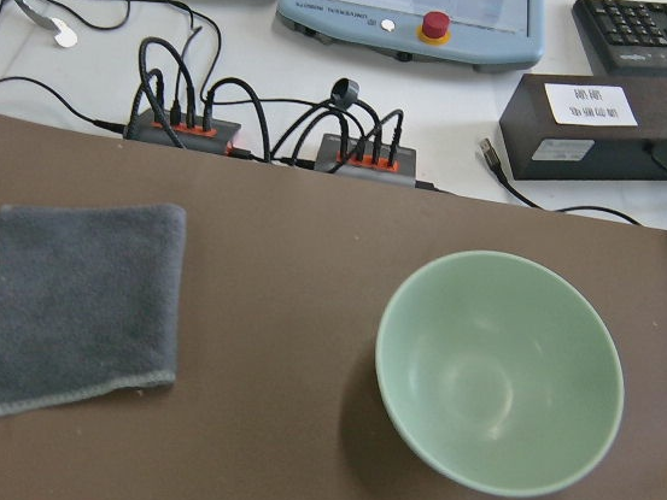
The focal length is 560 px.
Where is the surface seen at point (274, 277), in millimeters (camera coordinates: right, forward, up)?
(-38, 361, -18)

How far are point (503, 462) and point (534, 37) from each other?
0.461 metres

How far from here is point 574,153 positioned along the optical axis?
1.579ft

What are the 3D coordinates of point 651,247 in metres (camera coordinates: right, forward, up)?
(0.238, 0.412, 0.002)

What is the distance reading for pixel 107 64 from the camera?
55.0cm

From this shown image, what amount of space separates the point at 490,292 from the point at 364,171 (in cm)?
17.1

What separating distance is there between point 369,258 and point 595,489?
19.3 centimetres

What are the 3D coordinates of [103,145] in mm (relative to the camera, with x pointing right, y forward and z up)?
(-161, 392, 73)

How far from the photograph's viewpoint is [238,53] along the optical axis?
57.4cm

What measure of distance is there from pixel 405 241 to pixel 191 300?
147 millimetres

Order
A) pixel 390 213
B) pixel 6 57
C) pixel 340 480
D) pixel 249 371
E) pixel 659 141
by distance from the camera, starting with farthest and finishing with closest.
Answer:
pixel 6 57, pixel 659 141, pixel 390 213, pixel 249 371, pixel 340 480

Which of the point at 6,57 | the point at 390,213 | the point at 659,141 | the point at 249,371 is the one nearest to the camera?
the point at 249,371

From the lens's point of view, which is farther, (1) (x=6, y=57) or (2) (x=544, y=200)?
(1) (x=6, y=57)

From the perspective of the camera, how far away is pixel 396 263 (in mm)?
375

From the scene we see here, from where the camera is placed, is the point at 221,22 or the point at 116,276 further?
the point at 221,22

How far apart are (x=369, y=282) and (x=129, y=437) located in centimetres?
16.9

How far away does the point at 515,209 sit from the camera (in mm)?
413

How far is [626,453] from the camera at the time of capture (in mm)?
335

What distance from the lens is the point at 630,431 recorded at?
0.341 m

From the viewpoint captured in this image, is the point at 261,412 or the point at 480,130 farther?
the point at 480,130

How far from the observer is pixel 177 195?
15.02 inches

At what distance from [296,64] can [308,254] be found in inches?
11.06

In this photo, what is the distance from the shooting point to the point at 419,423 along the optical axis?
313mm
